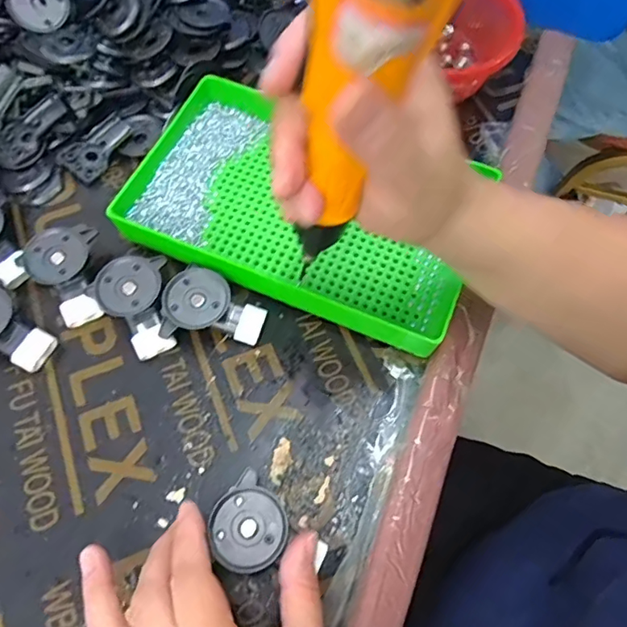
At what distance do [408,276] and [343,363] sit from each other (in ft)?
0.256

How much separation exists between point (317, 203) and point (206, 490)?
19.2 cm

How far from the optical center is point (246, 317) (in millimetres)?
361

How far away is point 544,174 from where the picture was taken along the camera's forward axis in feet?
3.032

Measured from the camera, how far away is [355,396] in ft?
1.143

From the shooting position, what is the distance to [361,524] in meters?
0.316

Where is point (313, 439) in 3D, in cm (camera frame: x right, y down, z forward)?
(0.0, 8.2, 33.7)

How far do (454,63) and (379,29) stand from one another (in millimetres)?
351

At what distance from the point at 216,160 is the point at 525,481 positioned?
38.8cm

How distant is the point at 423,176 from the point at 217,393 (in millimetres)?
207

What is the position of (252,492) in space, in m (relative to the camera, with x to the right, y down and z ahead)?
(-0.035, 0.103, 0.299)

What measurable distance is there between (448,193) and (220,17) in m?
0.316

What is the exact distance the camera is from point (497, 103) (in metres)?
0.452

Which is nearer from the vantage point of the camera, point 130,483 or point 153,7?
point 130,483

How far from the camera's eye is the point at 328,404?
13.65 inches

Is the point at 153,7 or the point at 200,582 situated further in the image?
the point at 153,7

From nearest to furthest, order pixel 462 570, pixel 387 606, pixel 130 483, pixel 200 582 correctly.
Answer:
pixel 200 582, pixel 387 606, pixel 130 483, pixel 462 570

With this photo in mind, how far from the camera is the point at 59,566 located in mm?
305

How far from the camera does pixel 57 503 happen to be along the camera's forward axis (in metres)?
0.320

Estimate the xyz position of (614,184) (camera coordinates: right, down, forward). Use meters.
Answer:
(0.515, -0.221, 0.889)

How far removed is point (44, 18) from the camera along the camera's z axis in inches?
16.04

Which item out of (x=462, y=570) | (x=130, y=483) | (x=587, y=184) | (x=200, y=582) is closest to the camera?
(x=200, y=582)

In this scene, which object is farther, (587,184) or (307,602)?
(587,184)
